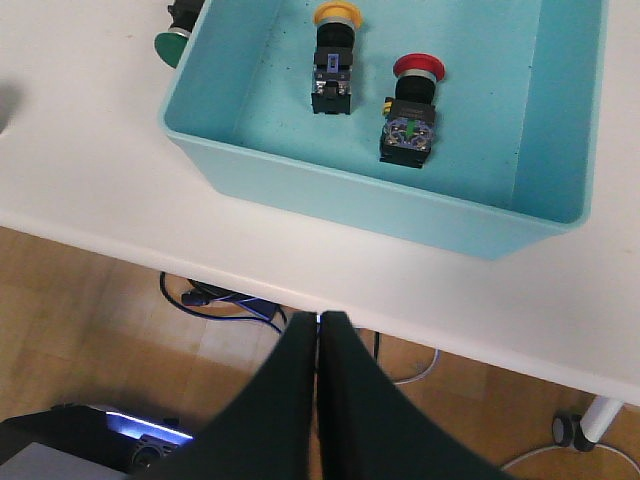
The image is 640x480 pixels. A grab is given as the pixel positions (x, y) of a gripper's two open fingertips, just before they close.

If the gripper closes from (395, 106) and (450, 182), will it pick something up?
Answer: No

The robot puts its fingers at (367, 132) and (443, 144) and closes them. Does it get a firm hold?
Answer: Yes

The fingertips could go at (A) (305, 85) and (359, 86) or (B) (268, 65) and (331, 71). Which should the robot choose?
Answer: A

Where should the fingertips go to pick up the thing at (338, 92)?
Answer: [[299, 89], [364, 93]]

